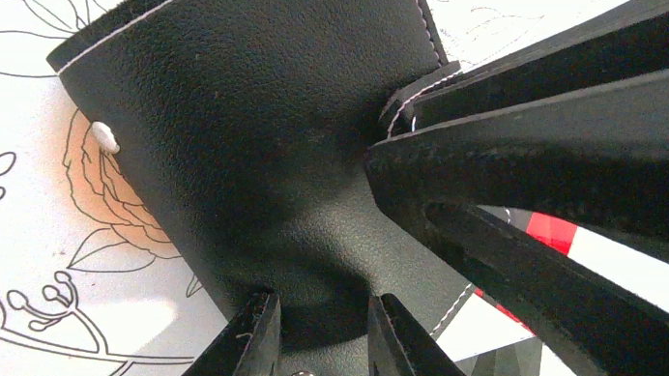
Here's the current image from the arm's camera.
Looking at this frame, how far are the fingertips from the card holder seen at 275,108? Roughly is fine. Answer in a sentence. Answer: Distance is 48 mm.
How far past the fingertips, in the pointing direction, is the red card seen at 549,230? Roughly is fine. Tell me briefly. Answer: Approximately 74 mm.
I need to center on the red card seen at 549,230. Shift left or right? Tell me briefly. Answer: Right, I think.
